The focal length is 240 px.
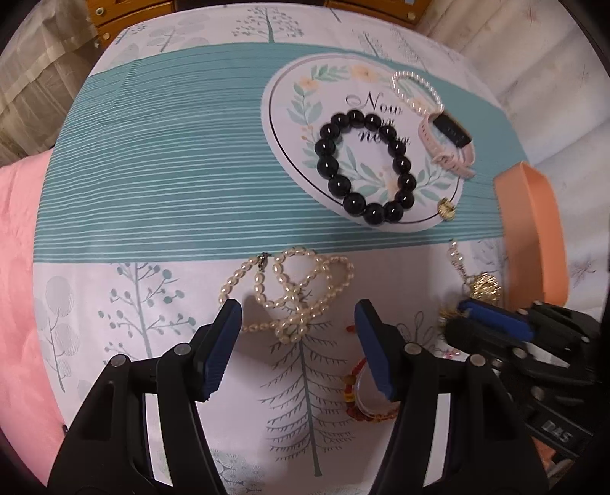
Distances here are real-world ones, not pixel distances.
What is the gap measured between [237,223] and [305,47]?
0.691ft

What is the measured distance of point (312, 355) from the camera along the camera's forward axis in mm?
134

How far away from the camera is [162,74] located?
0.159m

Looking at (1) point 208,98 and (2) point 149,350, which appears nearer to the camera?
(2) point 149,350

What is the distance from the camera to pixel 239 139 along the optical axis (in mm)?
155

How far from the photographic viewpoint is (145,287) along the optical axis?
125 millimetres

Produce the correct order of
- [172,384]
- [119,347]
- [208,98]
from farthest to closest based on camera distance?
[208,98] > [119,347] > [172,384]

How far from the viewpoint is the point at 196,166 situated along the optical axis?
14.7 cm

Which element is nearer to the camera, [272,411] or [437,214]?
[272,411]

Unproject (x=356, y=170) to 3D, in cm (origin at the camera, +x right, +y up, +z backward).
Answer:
(4.2, 5.1, -16.5)

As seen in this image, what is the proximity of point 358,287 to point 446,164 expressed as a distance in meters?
0.142

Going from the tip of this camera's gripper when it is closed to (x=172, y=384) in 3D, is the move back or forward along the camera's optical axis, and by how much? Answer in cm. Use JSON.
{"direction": "back", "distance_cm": 7.7}

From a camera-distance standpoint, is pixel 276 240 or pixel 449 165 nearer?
pixel 276 240

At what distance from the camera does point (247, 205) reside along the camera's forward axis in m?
0.147

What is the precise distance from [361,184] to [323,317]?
96 millimetres

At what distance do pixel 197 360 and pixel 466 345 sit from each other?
13.4 centimetres

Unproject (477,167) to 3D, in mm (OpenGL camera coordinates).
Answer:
(199, 80, -196)

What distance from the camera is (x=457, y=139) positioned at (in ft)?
0.612

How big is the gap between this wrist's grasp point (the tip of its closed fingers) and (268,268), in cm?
2.7

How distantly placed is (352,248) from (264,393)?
11.2cm

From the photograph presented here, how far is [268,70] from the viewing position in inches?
6.91

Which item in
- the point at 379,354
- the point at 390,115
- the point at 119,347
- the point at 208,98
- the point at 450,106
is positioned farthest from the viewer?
the point at 450,106

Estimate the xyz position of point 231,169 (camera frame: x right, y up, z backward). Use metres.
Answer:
(-0.046, 0.048, -0.150)

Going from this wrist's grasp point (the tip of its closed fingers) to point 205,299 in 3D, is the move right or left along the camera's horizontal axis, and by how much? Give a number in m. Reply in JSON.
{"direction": "left", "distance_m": 0.057}

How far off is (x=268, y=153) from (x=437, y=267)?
155mm

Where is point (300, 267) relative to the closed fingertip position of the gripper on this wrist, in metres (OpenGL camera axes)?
(0.001, 0.017, -0.014)

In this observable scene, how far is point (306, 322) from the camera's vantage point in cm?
13.7
